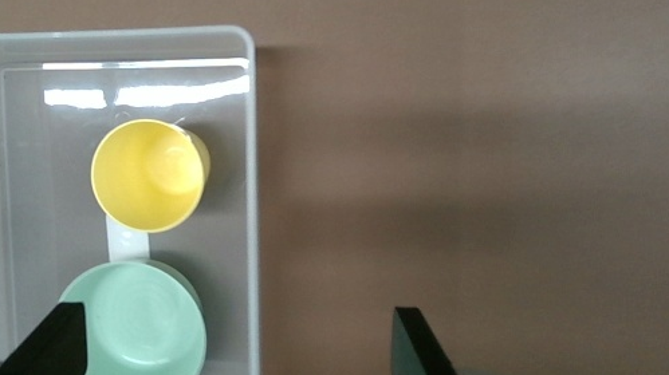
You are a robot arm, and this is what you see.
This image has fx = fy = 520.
(1) What direction, left or right, puts the gripper in line with the yellow cup?
Solution: left
(2) In the gripper's own frame, what's the up/down move from the current aim to the yellow cup, in millimetres? A rough figure will do. Just the number. Use signs: + is up.
Solution: 19
(3) What's the approach distance from the fingertips to the yellow cup, in millimetres? A rough figure will do. Just the number.
Solution: 266
